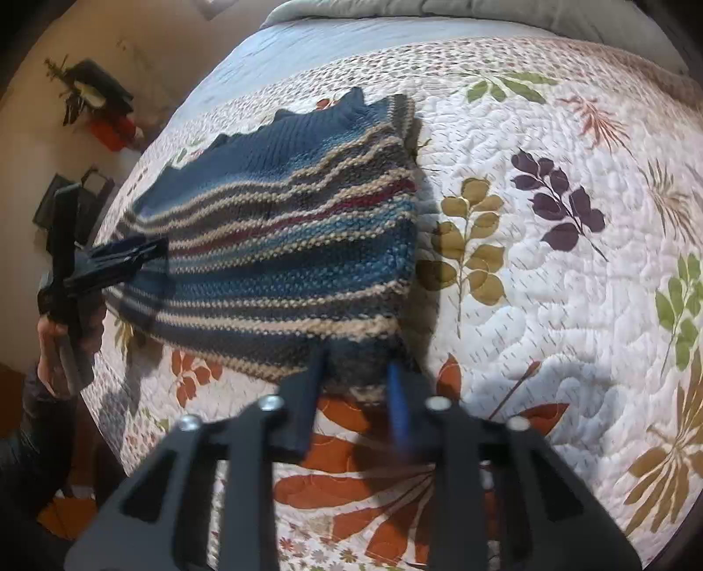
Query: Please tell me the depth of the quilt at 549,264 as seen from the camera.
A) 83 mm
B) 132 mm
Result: B
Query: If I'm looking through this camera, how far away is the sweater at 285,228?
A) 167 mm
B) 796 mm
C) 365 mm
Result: A
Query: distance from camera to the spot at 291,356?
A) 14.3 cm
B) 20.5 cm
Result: A
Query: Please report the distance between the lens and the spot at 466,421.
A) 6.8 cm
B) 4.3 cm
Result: A
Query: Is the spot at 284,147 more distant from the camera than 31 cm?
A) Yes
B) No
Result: B
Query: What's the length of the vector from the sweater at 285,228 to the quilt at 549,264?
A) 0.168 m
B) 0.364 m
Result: A
